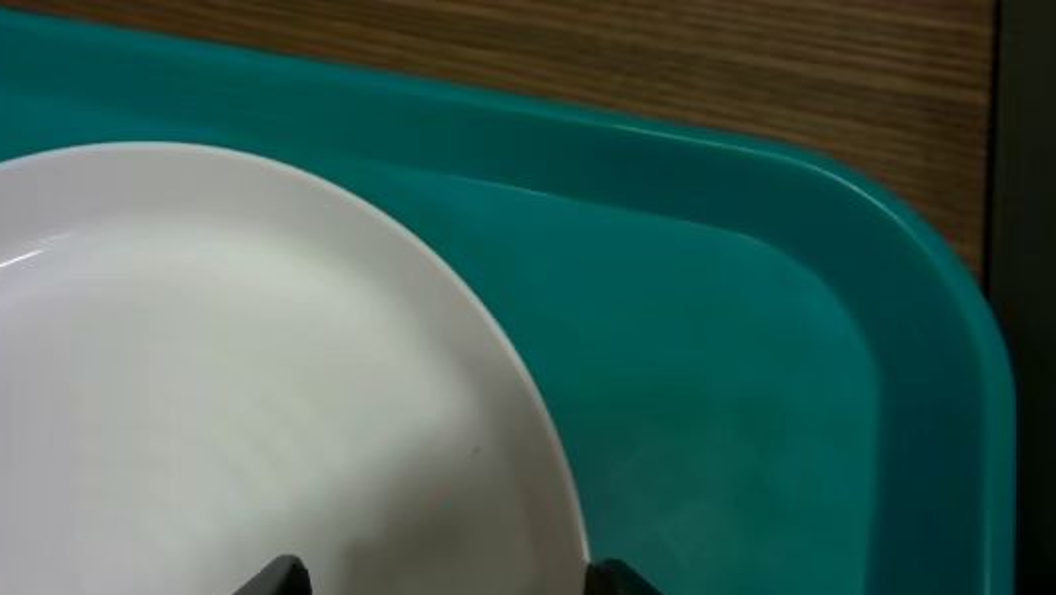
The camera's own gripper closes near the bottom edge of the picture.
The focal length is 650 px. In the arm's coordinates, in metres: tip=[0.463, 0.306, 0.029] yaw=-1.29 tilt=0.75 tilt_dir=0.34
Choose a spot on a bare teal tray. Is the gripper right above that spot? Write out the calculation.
Bare teal tray: at (740, 311)
Spot straight below the gripper: (452, 588)
Offset right in the picture: about 0.061 m
Offset up in the picture: about 0.057 m
Picture right, in the arm's axes = (cos(yaw), sin(yaw)) = (cos(-1.29), sin(-1.29)) = (0.277, -0.961)
Picture up, in the arm's axes = (-sin(yaw), cos(yaw)) = (0.961, 0.277)
Move = offset right * picture right + offset up * picture up = 0.061 * (0.277, -0.961) + 0.057 * (0.961, 0.277) = (0.072, -0.043) m
New position = tip + move = (0.463, 0.306) + (0.072, -0.043) = (0.535, 0.263) m
Length of the move = sqrt(0.072^2 + (-0.043)^2) = 0.084 m
Lined up (within 0.02 m)? 0.084 >= 0.02, so no
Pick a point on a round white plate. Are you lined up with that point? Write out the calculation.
Round white plate: at (170, 379)
Spot straight below the gripper: (452, 588)
Offset right in the picture: about -0.062 m
Offset up in the picture: about 0.043 m
Picture right, in the arm's axes = (cos(yaw), sin(yaw)) = (cos(-1.29), sin(-1.29)) = (0.277, -0.961)
Picture up, in the arm's axes = (-sin(yaw), cos(yaw)) = (0.961, 0.277)
Move = offset right * picture right + offset up * picture up = -0.062 * (0.277, -0.961) + 0.043 * (0.961, 0.277) = (0.024, 0.071) m
New position = tip + move = (0.463, 0.306) + (0.024, 0.071) = (0.487, 0.377) m
Length of the move = sqrt(0.024^2 + 0.071^2) = 0.075 m
Lined up (within 0.02 m)? 0.075 >= 0.02, so no
